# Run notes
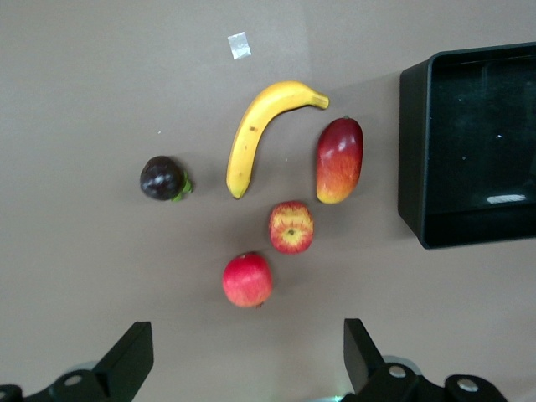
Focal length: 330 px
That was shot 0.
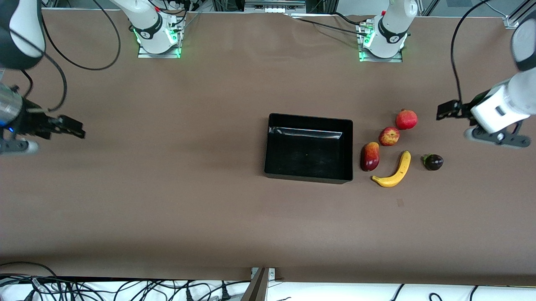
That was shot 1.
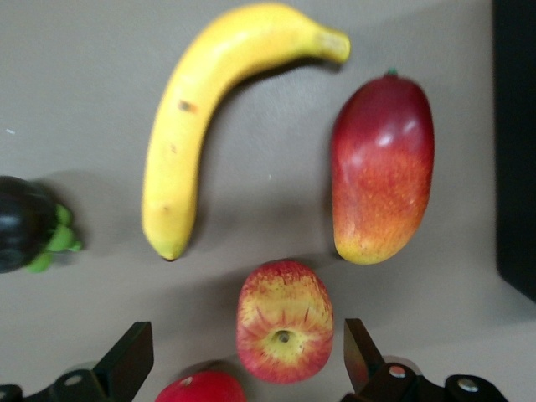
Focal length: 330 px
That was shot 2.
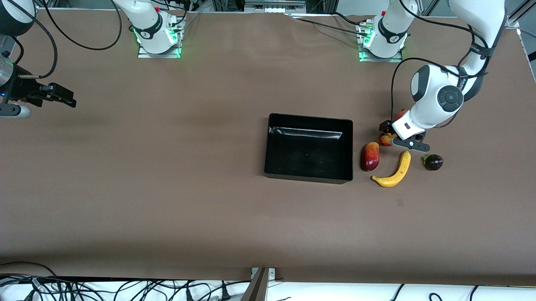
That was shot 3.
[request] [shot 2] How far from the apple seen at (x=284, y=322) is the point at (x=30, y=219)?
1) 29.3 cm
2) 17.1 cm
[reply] 2
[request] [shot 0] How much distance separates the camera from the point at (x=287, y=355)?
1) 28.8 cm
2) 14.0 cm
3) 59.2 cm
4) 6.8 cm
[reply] 3
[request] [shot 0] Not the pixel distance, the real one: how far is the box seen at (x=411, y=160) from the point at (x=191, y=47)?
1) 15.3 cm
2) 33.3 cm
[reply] 2
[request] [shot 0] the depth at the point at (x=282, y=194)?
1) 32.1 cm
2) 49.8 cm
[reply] 2
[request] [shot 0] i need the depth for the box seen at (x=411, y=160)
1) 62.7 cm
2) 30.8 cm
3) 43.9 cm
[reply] 3
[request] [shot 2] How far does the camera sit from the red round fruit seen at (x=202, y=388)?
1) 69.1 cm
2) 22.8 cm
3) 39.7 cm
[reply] 2
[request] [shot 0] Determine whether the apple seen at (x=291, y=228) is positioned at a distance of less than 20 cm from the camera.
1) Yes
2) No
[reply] 2
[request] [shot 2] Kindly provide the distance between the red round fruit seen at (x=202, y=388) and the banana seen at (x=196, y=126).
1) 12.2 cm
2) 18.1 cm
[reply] 2
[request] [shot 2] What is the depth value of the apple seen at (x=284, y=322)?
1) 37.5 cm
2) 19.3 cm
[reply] 2
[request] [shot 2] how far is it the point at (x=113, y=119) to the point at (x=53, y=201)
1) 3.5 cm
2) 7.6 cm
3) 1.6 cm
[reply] 2
